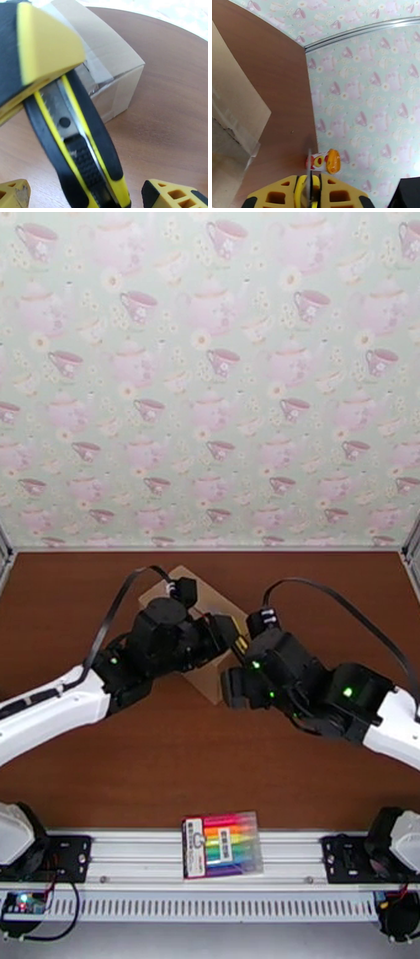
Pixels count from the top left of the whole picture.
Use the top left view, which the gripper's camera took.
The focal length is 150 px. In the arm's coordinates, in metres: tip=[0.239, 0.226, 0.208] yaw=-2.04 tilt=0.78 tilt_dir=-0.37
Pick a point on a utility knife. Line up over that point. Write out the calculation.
Utility knife: pixel (74, 133)
Where the gripper would land: (91, 186)
Offset right in the picture ≈ -0.005 m
Offset up in the picture ≈ 0.032 m
Picture right, in the arm's axes = (cos(yaw), sin(yaw)) = (cos(-2.04), sin(-2.04)) = (-0.452, -0.892)
Picture up, in the arm's axes = (-sin(yaw), cos(yaw)) = (0.892, -0.452)
Move = offset right · picture right + offset up · picture up = -0.005 · (-0.452, -0.892) + 0.032 · (0.892, -0.452) = (0.031, -0.010) m
New position = tip + move = (0.239, 0.226) + (0.031, -0.010) = (0.270, 0.216) m
Length of the move = √(0.031² + (-0.010)²) = 0.033 m
Lined up already (within 0.02 m)? 0.033 ≥ 0.02, so no
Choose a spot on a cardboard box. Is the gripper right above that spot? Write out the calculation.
Cardboard box: pixel (112, 59)
Where the gripper would land: (91, 186)
Offset right in the picture ≈ 0.022 m
Offset up in the picture ≈ 0.121 m
Picture right, in the arm's axes = (cos(yaw), sin(yaw)) = (cos(-2.04), sin(-2.04)) = (-0.452, -0.892)
Picture up, in the arm's axes = (-sin(yaw), cos(yaw)) = (0.892, -0.452)
Move = offset right · picture right + offset up · picture up = 0.022 · (-0.452, -0.892) + 0.121 · (0.892, -0.452) = (0.098, -0.074) m
New position = tip + move = (0.239, 0.226) + (0.098, -0.074) = (0.337, 0.152) m
Length of the move = √(0.098² + (-0.074)²) = 0.123 m
Lined up (within 0.02 m)? 0.123 ≥ 0.02, so no
